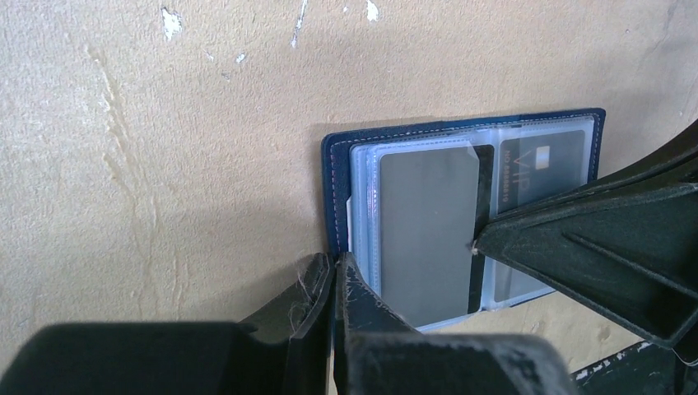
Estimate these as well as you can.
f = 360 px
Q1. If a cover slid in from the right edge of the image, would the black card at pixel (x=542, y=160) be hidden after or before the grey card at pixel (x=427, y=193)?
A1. before

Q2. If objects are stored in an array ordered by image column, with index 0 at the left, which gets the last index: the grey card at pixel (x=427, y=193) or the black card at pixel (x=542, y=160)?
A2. the black card

